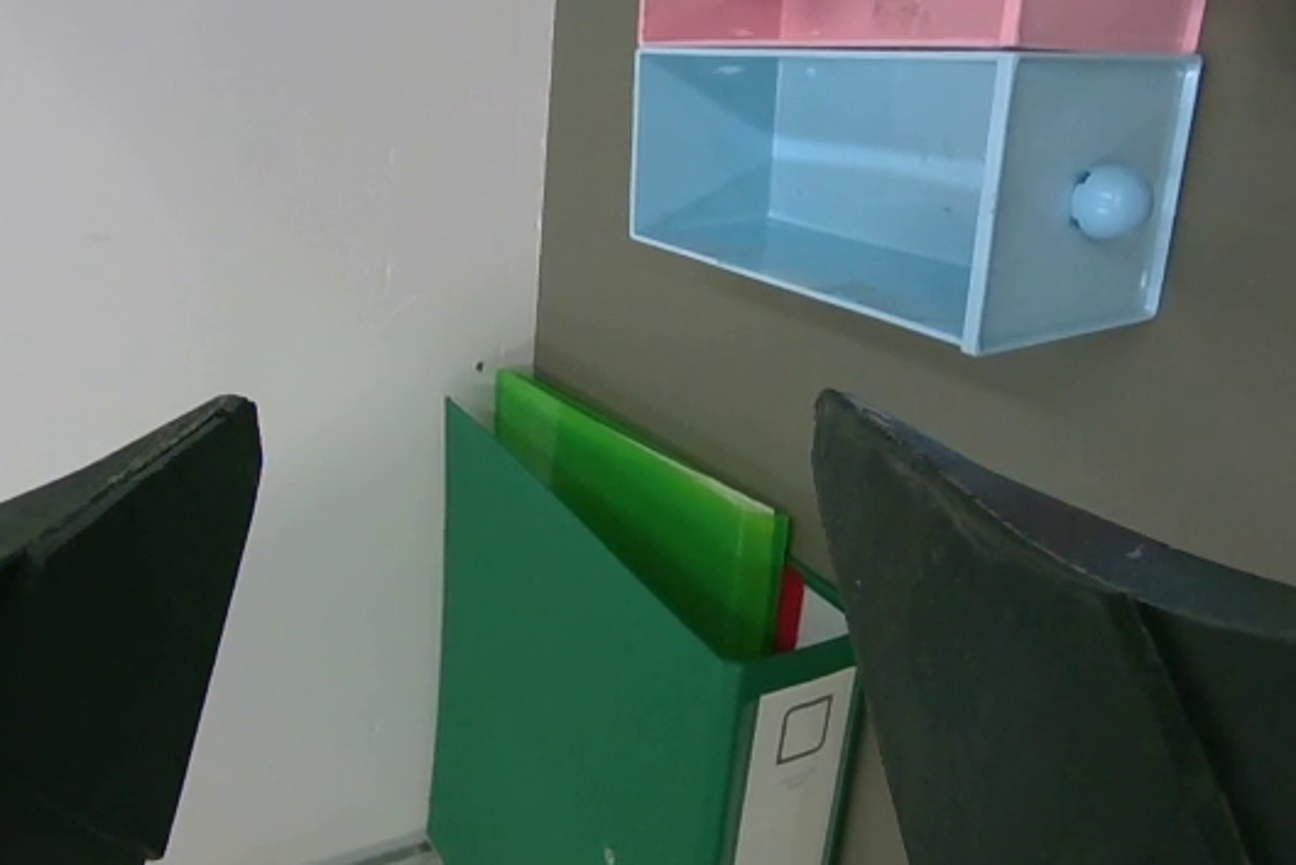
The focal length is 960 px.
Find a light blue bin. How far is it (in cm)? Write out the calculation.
Location: (885, 185)
Edge pixels: (632, 193), (1173, 208)
Size in the image = √((1173 − 632)² + (208 − 193)²) = 541 px
Actual size ≈ 18.1 cm
Depth = focal length × actual size / size in the image = 960 × 18.1 / 541 = 32.1 cm
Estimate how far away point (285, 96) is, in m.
0.51
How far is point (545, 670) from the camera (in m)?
0.47
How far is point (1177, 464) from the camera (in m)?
0.27
